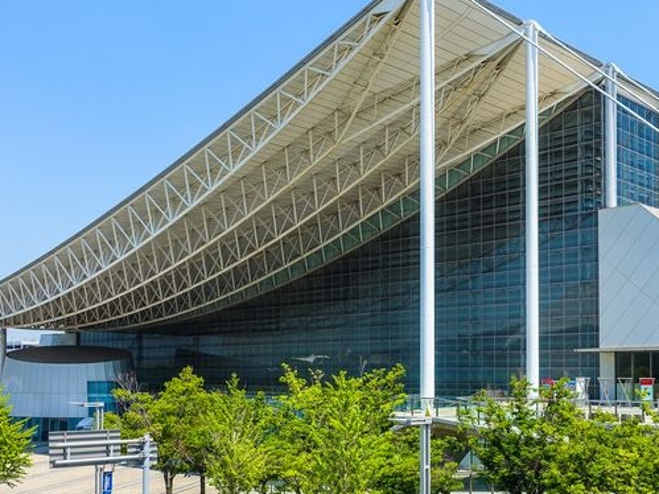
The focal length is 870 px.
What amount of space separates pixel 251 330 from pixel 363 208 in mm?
15693

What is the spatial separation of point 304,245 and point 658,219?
26.8m

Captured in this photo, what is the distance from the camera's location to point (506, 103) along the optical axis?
4778cm

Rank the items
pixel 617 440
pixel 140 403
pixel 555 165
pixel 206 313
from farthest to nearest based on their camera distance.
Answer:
pixel 206 313, pixel 555 165, pixel 140 403, pixel 617 440

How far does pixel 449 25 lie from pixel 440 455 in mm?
19716

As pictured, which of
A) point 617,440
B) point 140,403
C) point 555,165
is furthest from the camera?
point 555,165

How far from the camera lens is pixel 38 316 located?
6947 centimetres

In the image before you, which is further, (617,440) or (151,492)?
(151,492)

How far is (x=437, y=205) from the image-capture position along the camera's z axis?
52.9 metres

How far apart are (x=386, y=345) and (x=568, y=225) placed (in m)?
16.0

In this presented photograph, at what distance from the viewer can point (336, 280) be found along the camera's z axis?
60.0 meters

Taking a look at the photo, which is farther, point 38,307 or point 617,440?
point 38,307

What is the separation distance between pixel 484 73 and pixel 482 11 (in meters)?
6.43

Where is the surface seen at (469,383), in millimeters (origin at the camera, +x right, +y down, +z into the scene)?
(8130, 7936, 49898)

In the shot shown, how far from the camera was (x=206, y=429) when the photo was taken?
34.6 meters

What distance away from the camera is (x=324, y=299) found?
200 ft

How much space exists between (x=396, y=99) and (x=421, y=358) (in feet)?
51.8

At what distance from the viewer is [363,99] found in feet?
142

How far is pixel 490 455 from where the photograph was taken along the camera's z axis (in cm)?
2725

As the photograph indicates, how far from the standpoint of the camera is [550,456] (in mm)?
26114

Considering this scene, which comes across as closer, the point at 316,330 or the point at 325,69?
the point at 325,69

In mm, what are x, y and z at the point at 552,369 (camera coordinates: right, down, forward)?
(11687, 6395, 44837)

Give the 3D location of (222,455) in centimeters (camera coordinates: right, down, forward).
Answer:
(-372, 725, 3023)
